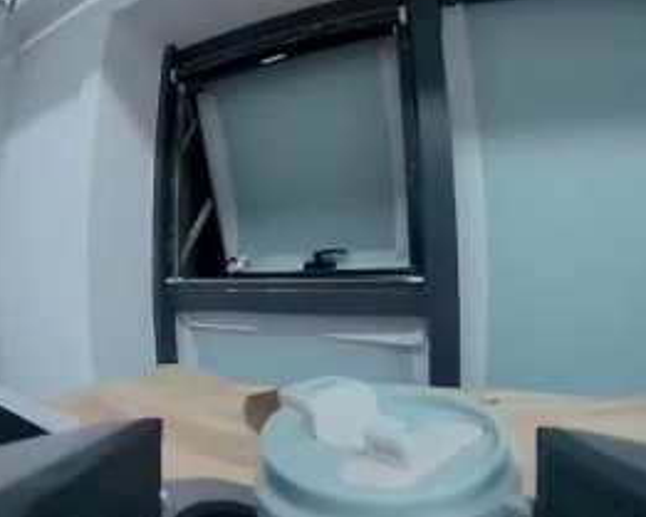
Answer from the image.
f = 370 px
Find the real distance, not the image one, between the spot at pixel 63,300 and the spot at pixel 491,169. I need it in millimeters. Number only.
1334
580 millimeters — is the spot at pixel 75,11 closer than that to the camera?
no
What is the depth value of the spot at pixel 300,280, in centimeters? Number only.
108.4
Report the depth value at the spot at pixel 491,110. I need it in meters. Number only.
0.942
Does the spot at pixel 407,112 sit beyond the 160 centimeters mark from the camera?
no
